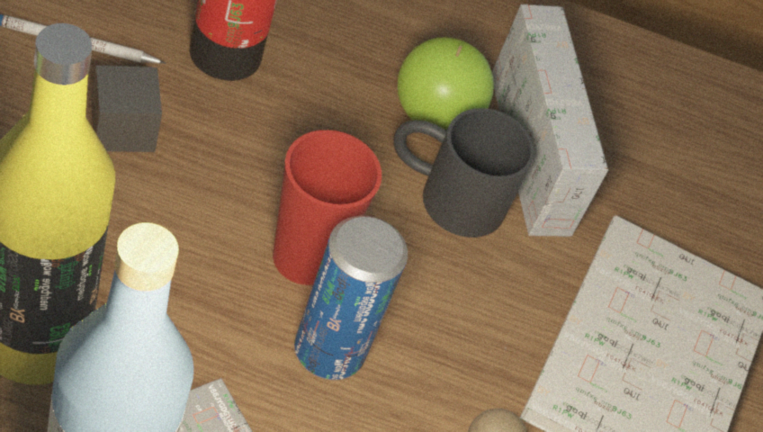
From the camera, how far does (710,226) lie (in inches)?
50.54

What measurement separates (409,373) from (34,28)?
0.408 meters

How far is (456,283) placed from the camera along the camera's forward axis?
1.190 metres

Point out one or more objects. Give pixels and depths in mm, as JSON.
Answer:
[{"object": "can", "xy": [350, 296], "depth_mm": 1026}, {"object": "box", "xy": [550, 120], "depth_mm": 1193}]

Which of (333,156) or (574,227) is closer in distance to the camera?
(333,156)

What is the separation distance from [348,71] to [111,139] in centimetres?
22.1

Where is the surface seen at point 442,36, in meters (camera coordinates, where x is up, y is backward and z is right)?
(0.155, -1.344, 0.052)

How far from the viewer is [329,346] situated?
1.075 m

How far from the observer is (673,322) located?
1.193m

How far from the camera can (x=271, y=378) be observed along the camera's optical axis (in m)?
1.103

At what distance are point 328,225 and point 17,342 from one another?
0.738ft

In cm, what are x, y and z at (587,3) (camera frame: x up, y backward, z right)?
(22.3, -163.8, 21.7)

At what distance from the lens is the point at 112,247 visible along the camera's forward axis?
1.138 meters

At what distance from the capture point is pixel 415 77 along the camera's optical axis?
4.040ft

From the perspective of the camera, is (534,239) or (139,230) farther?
(534,239)

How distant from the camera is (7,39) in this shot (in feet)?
4.042

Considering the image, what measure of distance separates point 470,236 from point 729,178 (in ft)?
0.828
